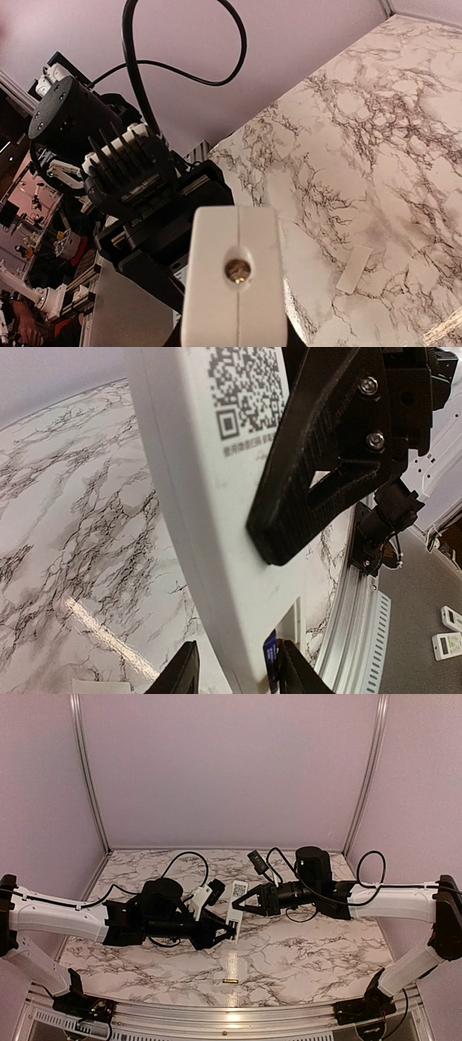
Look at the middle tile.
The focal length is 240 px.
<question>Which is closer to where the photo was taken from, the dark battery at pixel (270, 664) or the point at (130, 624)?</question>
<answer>dark battery at pixel (270, 664)</answer>
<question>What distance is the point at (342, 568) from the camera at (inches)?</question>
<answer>15.2</answer>
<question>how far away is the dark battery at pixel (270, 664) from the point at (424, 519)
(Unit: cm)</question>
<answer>72.7</answer>
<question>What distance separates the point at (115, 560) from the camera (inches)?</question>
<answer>10.7</answer>
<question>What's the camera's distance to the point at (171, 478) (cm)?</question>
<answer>4.6</answer>
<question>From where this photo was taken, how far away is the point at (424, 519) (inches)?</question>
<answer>22.2</answer>
